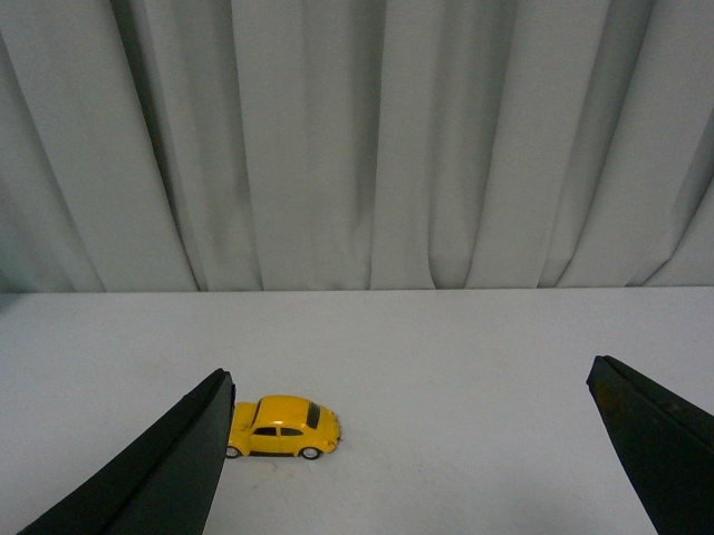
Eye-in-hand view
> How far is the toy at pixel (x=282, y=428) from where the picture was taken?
Maybe 361 millimetres.
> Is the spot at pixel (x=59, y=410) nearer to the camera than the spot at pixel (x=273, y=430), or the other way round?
Closer: the spot at pixel (x=273, y=430)
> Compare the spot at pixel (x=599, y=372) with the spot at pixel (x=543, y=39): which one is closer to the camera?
Closer: the spot at pixel (x=599, y=372)
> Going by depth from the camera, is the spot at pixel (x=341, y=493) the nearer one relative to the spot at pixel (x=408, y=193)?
Yes.
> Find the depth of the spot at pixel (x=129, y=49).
About 445 millimetres.
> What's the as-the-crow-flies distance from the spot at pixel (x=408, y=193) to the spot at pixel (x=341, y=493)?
Close to 305 millimetres.
